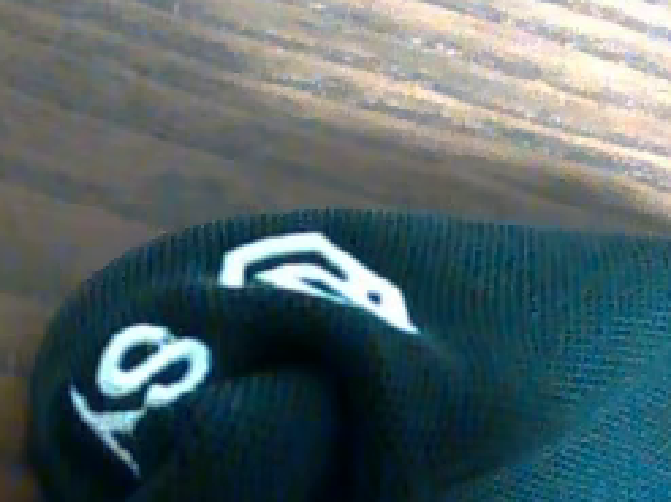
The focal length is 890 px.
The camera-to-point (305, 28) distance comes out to 12.3 cm.
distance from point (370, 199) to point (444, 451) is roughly 3.7 cm
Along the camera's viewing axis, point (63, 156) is 10.3 cm out.
